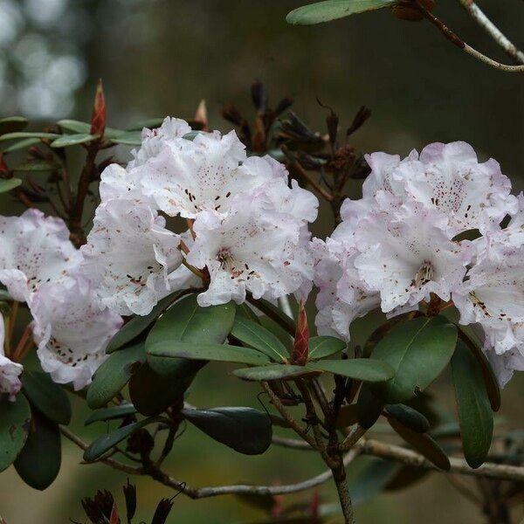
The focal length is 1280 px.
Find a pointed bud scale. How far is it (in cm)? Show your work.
Position in the image: (301, 338)
Opposite edges: (299, 365), (303, 302)
Apparent size = √((303 - 299)² + (365 - 302)²) = 63 px
Physical size ≈ 2.3 cm
Depth = focal length · physical size / apparent size = 1280 · 2.3 / 63 = 46.7 cm
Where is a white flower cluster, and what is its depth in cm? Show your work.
Position in the image: (429, 249)
Opposite edges: (315, 238), (523, 270)
Apparent size = √((523 - 315)² + (270 - 238)²) = 210 px
Physical size ≈ 8.0 cm
Depth = focal length · physical size / apparent size = 1280 · 8.0 / 210 = 48.8 cm
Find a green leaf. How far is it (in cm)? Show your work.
Position in the image: (472, 406)
Opposite edges: (461, 341), (480, 465)
Apparent size = √((480 - 461)² + (465 - 341)²) = 125 px
Physical size ≈ 4.8 cm
Depth = focal length · physical size / apparent size = 1280 · 4.8 / 125 = 49.2 cm
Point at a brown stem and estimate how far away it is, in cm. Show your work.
Position in the image: (82, 196)
Opposite edges: (73, 243), (93, 141)
Apparent size = √((93 - 73)² + (243 - 141)²) = 104 px
Physical size ≈ 5.1 cm
Depth = focal length · physical size / apparent size = 1280 · 5.1 / 104 = 62.8 cm
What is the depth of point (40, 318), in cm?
55.0
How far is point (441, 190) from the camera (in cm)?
49.9
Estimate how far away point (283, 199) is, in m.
0.50
